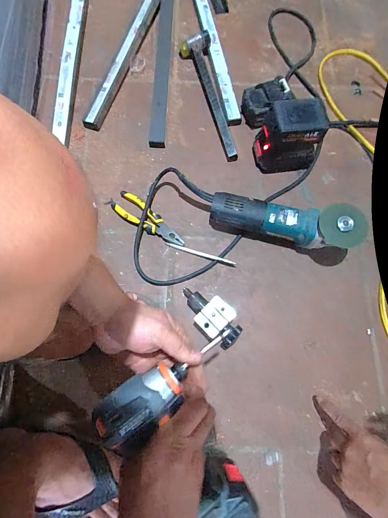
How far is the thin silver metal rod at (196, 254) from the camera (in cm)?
58.2
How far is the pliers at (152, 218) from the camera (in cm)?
59.4
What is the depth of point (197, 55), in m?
0.65
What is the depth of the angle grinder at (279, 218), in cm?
55.5
